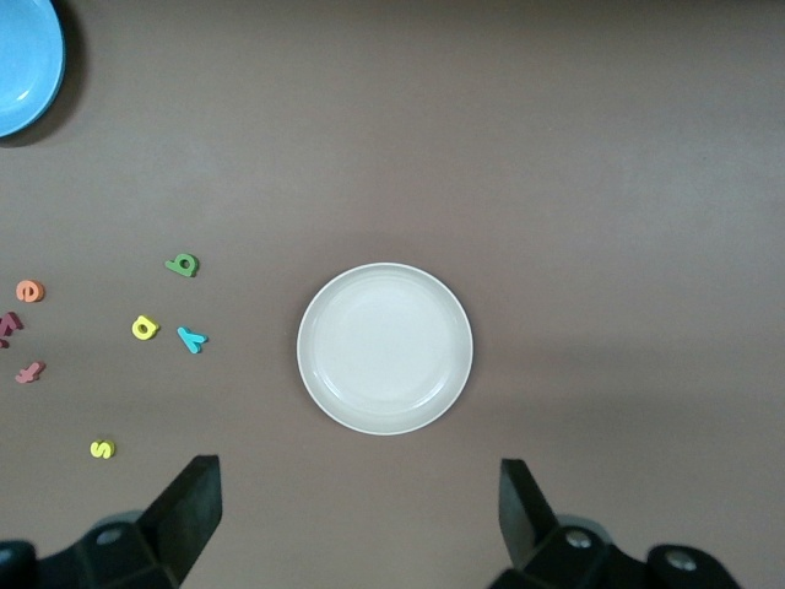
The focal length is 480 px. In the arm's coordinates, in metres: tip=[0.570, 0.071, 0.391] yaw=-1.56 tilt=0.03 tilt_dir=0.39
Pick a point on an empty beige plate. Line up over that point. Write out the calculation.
Empty beige plate: pixel (385, 349)
Spot straight below the gripper: (387, 319)
Offset right in the image ≈ -0.002 m
Offset up in the image ≈ -0.034 m
Image right, in the arm's axes = (cos(yaw), sin(yaw)) = (cos(-1.56), sin(-1.56)) = (0.011, -1.000)
Image up, in the arm's axes = (-sin(yaw), cos(yaw)) = (1.000, 0.011)
Move = offset right · image right + offset up · image up = -0.002 · (0.011, -1.000) + (-0.034) · (1.000, 0.011) = (-0.034, 0.002) m
Goal = tip + move = (0.570, 0.071) + (-0.034, 0.002) = (0.536, 0.073) m
Distance to move = √((-0.034)² + 0.002²) = 0.034 m
Lined up already (within 0.02 m)? 0.034 ≥ 0.02, so no
